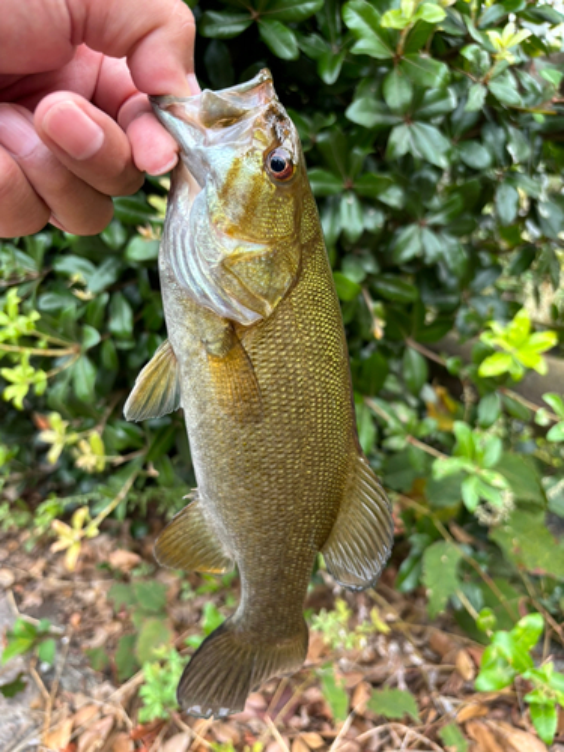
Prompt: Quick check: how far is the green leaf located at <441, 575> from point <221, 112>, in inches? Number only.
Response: 10.0

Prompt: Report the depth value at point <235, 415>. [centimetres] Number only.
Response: 21.3

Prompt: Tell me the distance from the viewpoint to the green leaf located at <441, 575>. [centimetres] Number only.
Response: 33.7

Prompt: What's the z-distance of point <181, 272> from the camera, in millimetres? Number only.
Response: 205

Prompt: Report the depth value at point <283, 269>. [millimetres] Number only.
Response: 209

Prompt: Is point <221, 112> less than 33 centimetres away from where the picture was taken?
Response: yes

